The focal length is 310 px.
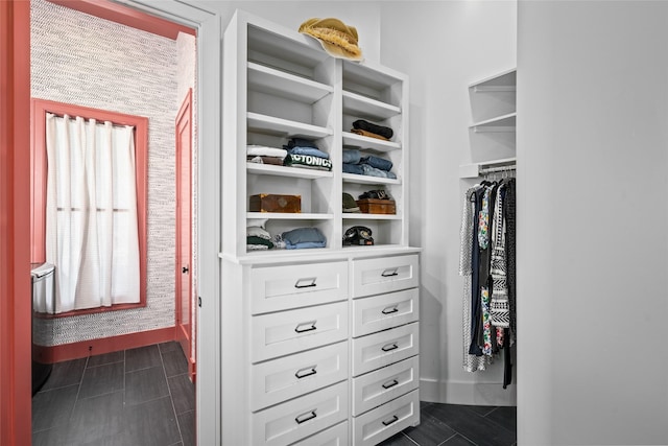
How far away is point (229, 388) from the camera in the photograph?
1485 mm

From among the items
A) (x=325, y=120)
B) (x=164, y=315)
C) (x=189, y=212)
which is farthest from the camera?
(x=164, y=315)

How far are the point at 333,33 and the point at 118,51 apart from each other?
2.48 metres

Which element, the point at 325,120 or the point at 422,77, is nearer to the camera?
the point at 325,120

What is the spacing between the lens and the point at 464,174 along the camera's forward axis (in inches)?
81.0

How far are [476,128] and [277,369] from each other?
74.3 inches

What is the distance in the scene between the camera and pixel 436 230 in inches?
86.4

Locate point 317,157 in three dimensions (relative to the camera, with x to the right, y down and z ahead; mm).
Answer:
(-88, -357, 1667)

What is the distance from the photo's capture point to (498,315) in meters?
1.72

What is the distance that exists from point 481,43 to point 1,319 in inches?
110

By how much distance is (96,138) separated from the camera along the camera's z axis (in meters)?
2.86

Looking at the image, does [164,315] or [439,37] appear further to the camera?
[164,315]

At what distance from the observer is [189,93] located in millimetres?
2383

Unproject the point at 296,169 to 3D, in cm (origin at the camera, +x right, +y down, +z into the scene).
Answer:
(-19, -28, 159)

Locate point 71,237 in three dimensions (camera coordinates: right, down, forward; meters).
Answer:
(-2.36, 0.13, 2.76)

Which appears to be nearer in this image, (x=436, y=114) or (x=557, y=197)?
(x=557, y=197)

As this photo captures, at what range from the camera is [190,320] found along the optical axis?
7.86 ft

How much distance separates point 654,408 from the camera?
331mm

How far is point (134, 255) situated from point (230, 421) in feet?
7.32

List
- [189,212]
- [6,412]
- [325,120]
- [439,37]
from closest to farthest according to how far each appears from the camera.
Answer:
[6,412] < [325,120] < [439,37] < [189,212]

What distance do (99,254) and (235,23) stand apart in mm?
2629

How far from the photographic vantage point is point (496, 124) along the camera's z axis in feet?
6.44

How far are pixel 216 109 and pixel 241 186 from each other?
1.51 ft
